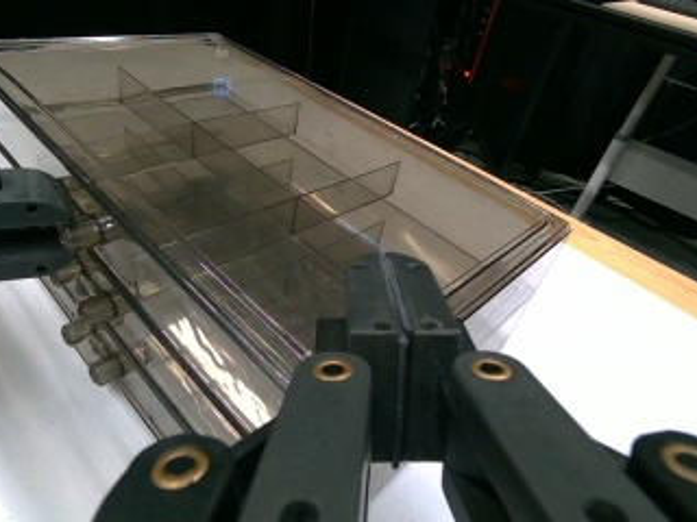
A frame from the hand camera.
### Quick one: the point at (671, 305) or the point at (458, 492), which is farther out from the camera?
The point at (671, 305).

### Quick one: the point at (144, 407) or the point at (380, 346), which is farther out from the camera?
The point at (144, 407).

### Quick one: the point at (25, 373) or the point at (467, 418), which is farther out from the camera?
The point at (25, 373).

### what is distance of the point at (685, 27) to the camera
94.9 centimetres.

